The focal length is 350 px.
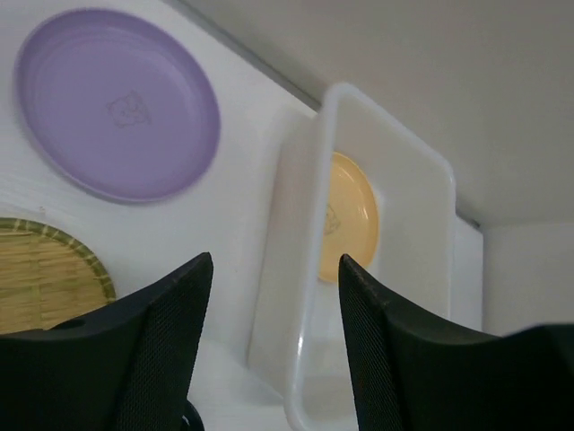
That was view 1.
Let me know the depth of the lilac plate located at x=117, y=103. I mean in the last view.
14.6in.
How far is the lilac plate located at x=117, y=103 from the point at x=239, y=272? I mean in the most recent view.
9.3in.
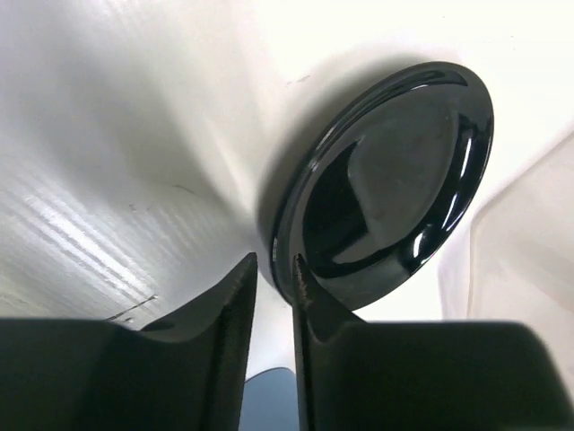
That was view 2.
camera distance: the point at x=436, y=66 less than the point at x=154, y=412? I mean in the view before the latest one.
No.
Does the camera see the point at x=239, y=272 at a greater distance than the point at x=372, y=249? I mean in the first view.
No.
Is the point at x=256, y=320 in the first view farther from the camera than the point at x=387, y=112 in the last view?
Yes.
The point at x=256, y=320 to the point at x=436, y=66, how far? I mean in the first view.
16.3in.
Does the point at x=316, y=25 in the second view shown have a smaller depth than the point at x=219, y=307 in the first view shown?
Yes.
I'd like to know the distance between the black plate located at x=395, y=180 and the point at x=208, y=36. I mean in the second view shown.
4.7in.
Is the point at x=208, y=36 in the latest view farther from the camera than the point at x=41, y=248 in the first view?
No.
